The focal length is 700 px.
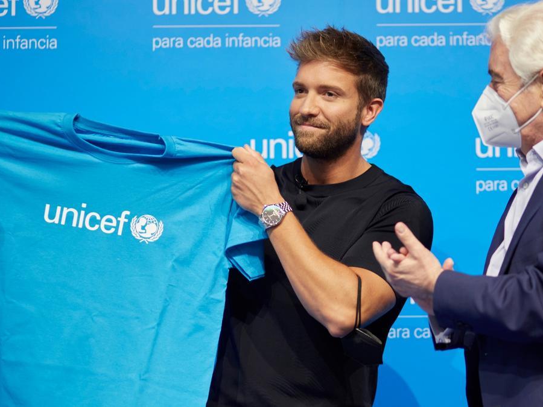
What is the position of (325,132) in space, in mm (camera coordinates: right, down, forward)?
(143, -187, 1854)

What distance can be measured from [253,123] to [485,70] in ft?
2.88

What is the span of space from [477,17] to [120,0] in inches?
51.4

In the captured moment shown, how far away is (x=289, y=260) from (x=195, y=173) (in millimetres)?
360

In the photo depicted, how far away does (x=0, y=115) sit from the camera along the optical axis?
5.86ft

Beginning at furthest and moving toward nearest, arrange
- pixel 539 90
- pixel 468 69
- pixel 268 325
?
pixel 468 69 > pixel 268 325 > pixel 539 90

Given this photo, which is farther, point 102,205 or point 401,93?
point 401,93

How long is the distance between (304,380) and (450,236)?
3.57 ft

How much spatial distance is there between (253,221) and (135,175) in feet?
1.05

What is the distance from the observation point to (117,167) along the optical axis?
177cm

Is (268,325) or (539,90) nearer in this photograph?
(539,90)

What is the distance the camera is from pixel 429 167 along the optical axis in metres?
2.54

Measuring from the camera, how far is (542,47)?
1.35m

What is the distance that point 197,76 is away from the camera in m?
2.59

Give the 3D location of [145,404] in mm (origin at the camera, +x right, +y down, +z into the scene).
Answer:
(-302, 482, 1693)

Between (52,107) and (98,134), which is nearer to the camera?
(98,134)

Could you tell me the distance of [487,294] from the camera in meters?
1.24

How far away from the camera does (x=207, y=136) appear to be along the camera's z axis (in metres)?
2.58

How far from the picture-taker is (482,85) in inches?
99.9

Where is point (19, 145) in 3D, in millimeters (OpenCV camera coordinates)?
(-629, -146, 1778)

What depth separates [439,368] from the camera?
101 inches

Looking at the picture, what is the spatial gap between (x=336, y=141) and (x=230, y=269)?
0.44 meters

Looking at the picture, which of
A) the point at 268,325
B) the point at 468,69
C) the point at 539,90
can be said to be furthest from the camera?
the point at 468,69
